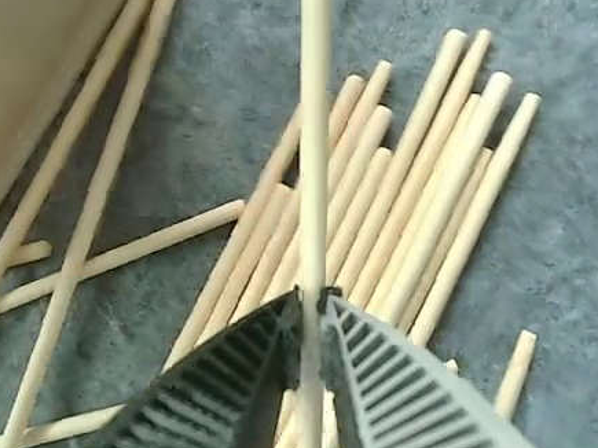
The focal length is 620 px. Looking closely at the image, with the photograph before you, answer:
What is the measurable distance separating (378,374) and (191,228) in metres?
0.104

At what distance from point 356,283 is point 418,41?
74 mm

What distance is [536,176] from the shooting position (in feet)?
0.575

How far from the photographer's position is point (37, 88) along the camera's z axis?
0.641 feet

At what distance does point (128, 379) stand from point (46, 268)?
0.045 metres

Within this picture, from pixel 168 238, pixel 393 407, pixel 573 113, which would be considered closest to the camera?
pixel 393 407

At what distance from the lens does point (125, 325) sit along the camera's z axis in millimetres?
200

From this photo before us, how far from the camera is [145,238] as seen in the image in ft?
0.642

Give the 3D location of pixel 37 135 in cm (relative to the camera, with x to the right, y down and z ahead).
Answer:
(-8.4, -2.9, 20.5)

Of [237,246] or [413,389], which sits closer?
[413,389]

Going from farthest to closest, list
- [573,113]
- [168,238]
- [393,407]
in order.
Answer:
[168,238], [573,113], [393,407]

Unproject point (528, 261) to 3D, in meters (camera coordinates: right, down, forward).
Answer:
(0.066, 0.011, 0.175)

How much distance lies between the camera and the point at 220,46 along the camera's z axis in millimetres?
196

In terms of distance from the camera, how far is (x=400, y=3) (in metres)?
0.185

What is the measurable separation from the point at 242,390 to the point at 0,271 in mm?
131

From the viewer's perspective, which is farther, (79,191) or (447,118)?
(79,191)

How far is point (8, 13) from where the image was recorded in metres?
0.169

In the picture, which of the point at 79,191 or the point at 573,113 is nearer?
the point at 573,113

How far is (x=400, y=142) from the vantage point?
0.180m

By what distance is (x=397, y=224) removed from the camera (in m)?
0.180

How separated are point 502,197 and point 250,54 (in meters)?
0.088

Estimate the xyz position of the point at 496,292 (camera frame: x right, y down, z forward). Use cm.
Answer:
(5.7, 2.0, 17.7)

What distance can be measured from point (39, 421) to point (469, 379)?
0.136 meters
